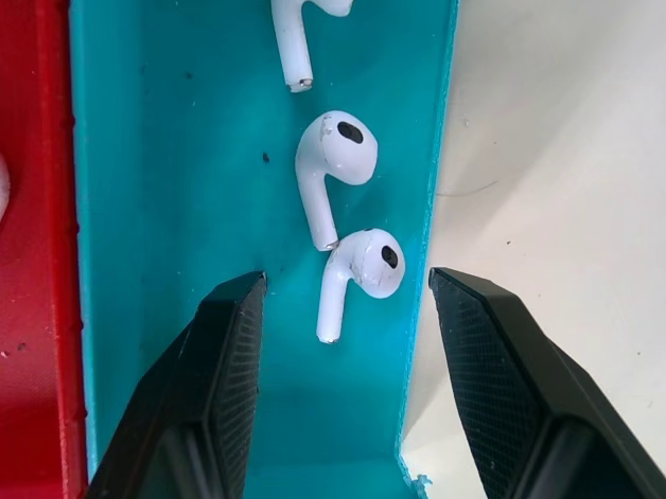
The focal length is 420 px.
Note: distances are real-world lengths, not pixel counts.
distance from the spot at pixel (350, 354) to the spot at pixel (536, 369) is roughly 7.3 cm
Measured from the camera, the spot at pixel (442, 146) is 12.3 cm away.
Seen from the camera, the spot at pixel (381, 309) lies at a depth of 12.9 cm.
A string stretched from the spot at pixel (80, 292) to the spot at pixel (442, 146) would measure 10.0 cm.
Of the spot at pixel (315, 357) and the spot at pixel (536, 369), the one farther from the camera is the spot at pixel (315, 357).
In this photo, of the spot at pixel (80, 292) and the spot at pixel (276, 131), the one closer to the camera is the spot at pixel (80, 292).
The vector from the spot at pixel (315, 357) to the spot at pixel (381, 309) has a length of 2.5 cm.
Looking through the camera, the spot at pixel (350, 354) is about 13.0 cm away.
